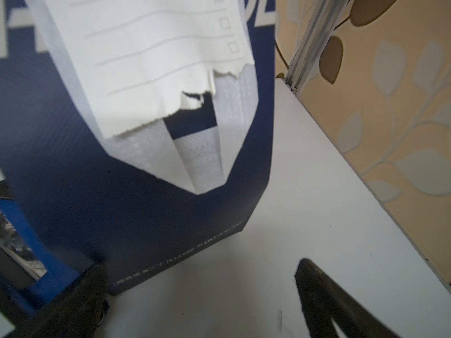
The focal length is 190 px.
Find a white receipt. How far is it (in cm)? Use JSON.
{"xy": [147, 49], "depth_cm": 6.7}
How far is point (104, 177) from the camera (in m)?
0.07
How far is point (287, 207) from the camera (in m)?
0.23
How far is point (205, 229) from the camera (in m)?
0.13
